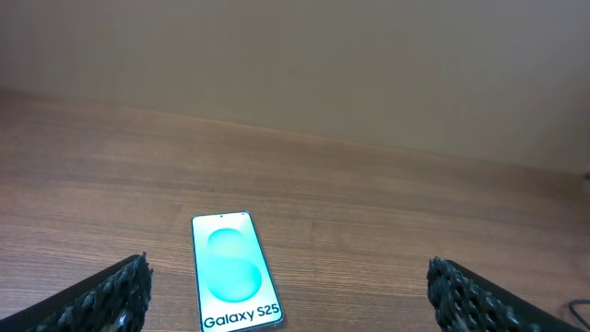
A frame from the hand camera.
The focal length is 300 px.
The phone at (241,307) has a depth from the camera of 0.259m.
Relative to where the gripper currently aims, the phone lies 0.047m to the left and 0.152m down.
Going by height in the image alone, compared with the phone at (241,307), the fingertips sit higher.
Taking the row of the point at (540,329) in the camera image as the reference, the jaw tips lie above it.
